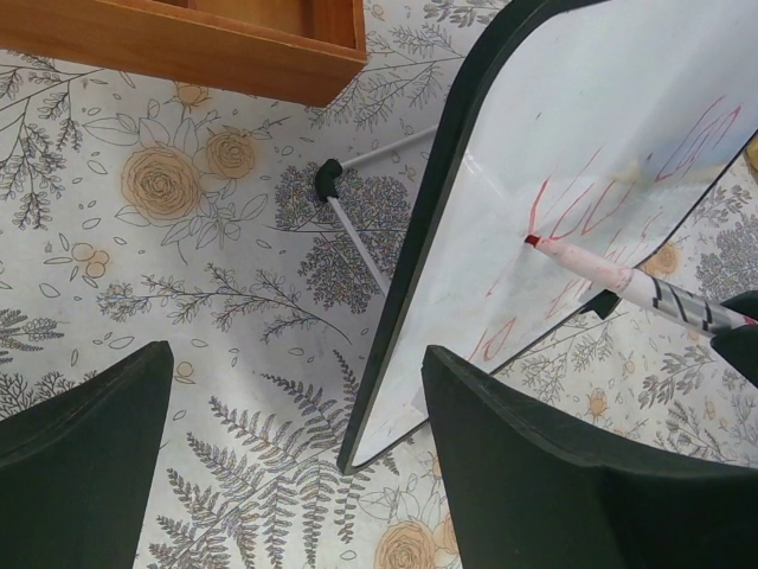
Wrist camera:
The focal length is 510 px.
Prompt: Estimate the straight-line distance from the gripper tips to the whiteboard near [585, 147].
Response: About 99 mm.

Prompt: Should the TCP slide left or right to align with the marker?
Response: The marker? right.

Prompt: How far must the end effector move forward until its tips are level with the marker?
Response: Looks like 8 mm.

